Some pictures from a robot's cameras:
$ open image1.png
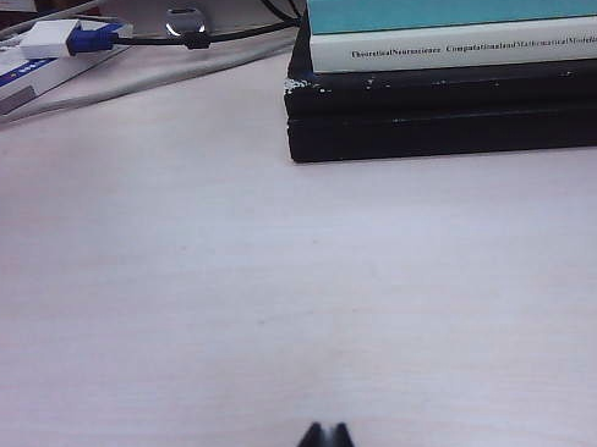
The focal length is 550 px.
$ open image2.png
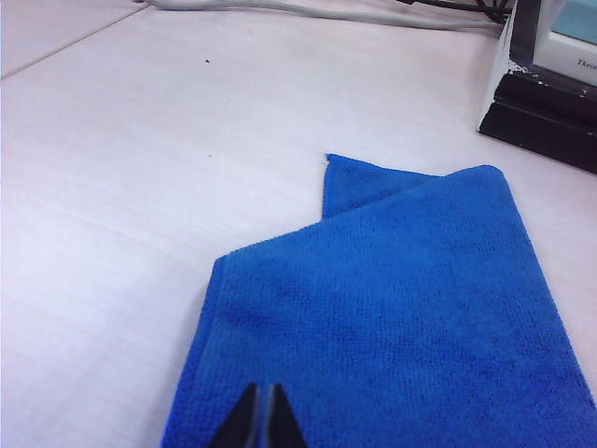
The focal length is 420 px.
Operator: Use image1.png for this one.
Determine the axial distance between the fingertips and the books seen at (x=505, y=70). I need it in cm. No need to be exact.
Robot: about 30 cm
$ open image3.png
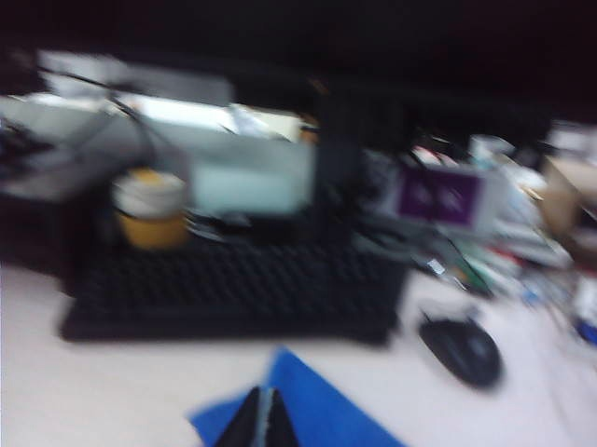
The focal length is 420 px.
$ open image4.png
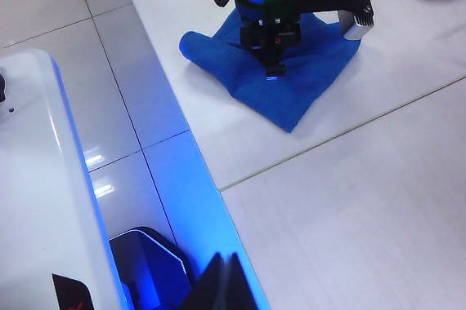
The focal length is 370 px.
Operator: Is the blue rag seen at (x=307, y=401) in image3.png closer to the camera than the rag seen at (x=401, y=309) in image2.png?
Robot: no
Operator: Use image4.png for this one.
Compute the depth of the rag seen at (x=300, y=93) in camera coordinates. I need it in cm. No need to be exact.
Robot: about 42 cm
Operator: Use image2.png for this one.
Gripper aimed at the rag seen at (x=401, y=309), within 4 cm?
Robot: no
